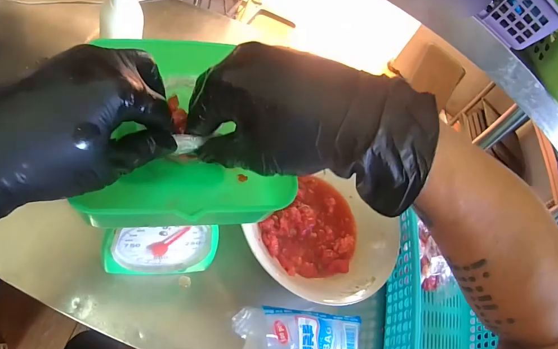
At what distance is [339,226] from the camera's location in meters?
0.459

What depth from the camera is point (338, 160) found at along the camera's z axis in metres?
0.174

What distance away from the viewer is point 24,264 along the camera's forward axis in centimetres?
30.2

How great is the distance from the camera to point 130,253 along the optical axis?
311 mm

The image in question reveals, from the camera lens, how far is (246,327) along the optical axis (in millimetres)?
356

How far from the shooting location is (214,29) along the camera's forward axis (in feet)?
1.966

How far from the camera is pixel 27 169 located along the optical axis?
12.1 cm

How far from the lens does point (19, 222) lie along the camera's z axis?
316mm

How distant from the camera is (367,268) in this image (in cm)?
41.4
